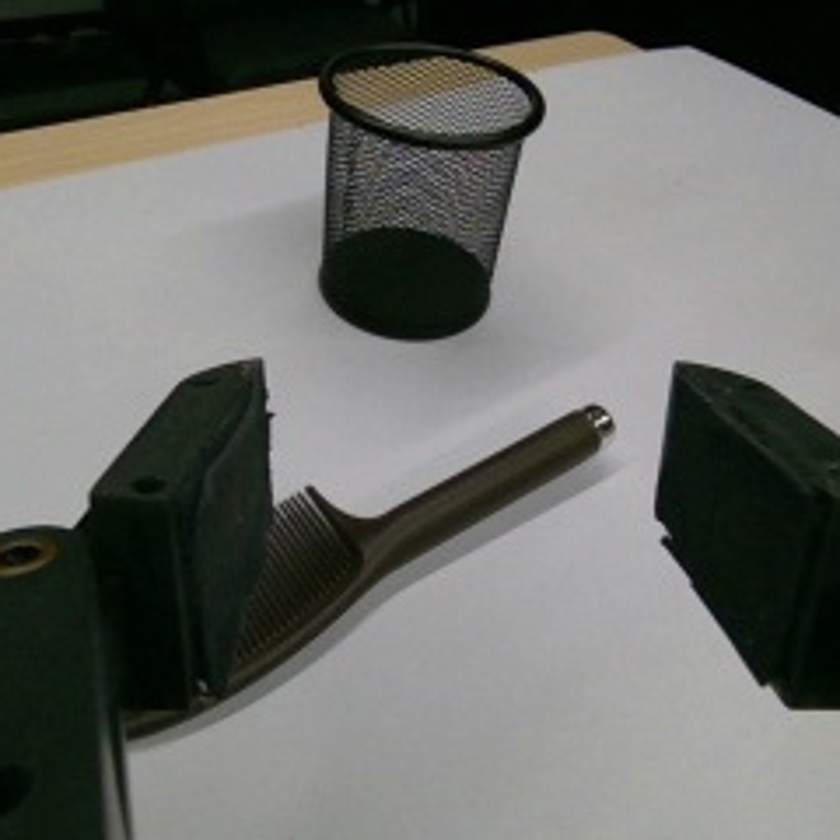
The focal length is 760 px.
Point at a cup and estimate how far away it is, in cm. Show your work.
Position in the image: (439, 110)
Endpoints: (432, 47), (432, 337)
Size in the image = 337 - 47 = 290 px
Real size ≈ 12.5 cm
Depth = focal length * real size / size in the image = 760 * 12.5 / 290 = 32.8 cm
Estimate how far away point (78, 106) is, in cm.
169.5
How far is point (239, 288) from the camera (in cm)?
35.4
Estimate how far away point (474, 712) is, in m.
0.227
